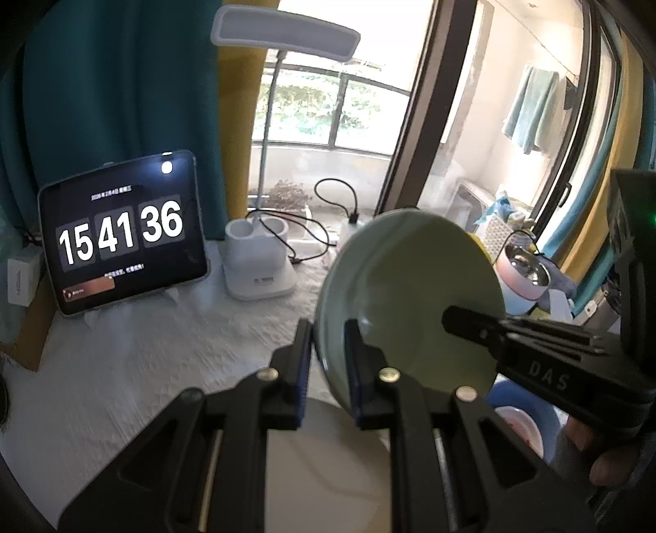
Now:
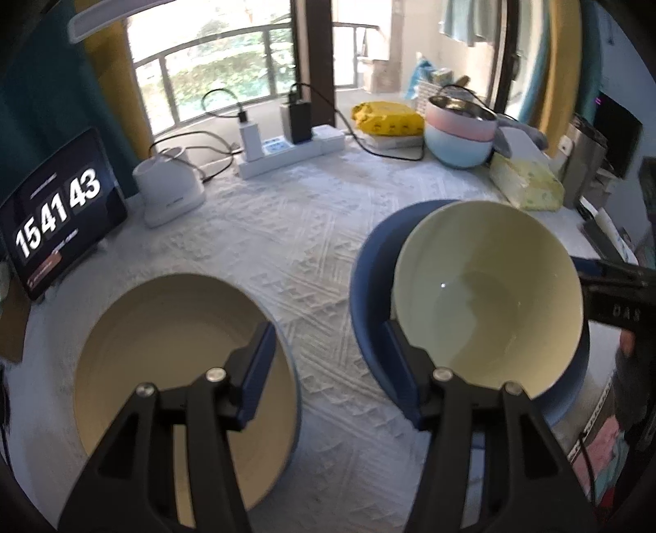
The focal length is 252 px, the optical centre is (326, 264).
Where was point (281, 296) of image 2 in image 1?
hidden
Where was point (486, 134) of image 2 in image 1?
[537, 294]
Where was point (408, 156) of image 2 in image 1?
hidden
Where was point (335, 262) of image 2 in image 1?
hidden
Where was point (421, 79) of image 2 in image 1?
[496, 213]
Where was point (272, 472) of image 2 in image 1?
out of view
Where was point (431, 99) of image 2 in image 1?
[505, 248]
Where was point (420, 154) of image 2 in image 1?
hidden
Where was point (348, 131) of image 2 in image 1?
hidden
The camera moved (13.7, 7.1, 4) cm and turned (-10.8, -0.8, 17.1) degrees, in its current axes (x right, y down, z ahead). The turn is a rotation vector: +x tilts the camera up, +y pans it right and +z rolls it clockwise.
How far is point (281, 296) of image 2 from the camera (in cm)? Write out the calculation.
In image 1: hidden, so can't triangulate
Depth ≈ 22.0 cm
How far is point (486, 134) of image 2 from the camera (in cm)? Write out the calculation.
In image 1: (537, 294)
Lens distortion: too large to triangulate
Depth ≈ 27.6 cm
